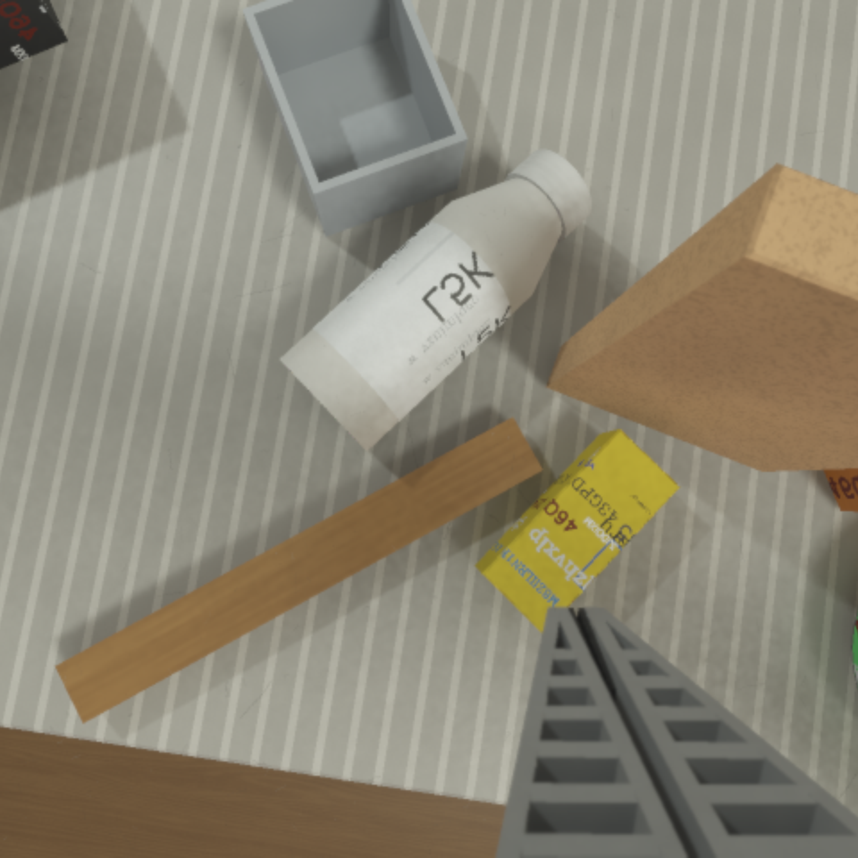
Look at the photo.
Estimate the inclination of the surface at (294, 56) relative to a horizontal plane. 90°.
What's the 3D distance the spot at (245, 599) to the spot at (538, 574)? 10.2 centimeters.
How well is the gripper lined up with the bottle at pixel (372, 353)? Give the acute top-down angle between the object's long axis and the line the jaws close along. 44°.
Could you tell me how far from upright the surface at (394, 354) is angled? 71°.
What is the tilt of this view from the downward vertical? 6°.
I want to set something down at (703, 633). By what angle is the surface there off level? 0°.
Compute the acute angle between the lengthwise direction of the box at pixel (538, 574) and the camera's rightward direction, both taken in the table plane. 46°.
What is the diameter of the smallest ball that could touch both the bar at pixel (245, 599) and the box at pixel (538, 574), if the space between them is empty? 0.8 centimeters.
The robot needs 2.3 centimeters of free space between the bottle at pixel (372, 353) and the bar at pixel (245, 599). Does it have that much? No.
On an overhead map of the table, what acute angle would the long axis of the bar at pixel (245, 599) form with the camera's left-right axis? 29°.
